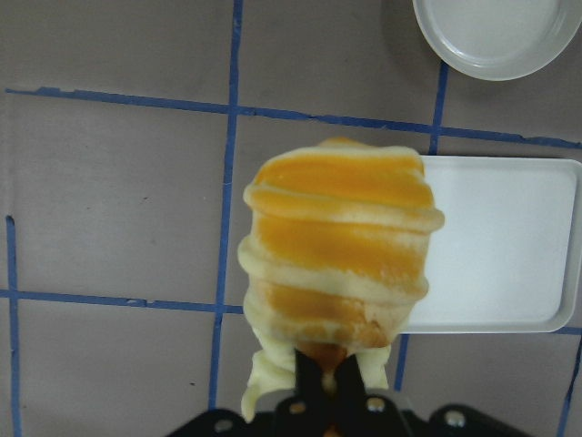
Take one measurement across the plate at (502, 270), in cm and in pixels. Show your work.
Actual size ≈ 22.2 cm
Opposite edges: (492, 331), (496, 158)
Size in the image = sqrt((496 - 492)^2 + (331 - 158)^2) = 173 px
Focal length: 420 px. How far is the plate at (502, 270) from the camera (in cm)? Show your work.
Depth = focal length * actual size / size in the image = 420 * 22.2 / 173 = 53.9 cm
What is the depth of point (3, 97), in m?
0.464
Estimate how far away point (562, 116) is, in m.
0.502
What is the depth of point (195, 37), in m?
0.464
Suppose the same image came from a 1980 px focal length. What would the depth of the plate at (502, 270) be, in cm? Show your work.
Depth = focal length * actual size / size in the image = 1980 * 22.2 / 173 = 254.1 cm
